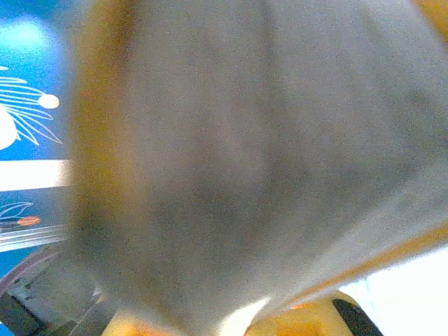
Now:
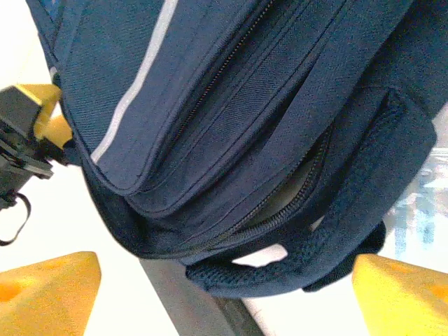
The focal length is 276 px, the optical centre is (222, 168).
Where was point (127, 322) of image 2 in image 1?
out of view
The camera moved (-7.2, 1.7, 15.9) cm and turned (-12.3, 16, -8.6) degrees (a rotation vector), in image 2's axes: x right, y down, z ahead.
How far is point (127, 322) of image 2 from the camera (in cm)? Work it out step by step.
In image 1: out of view, so can't triangulate
Depth: about 35.2 cm
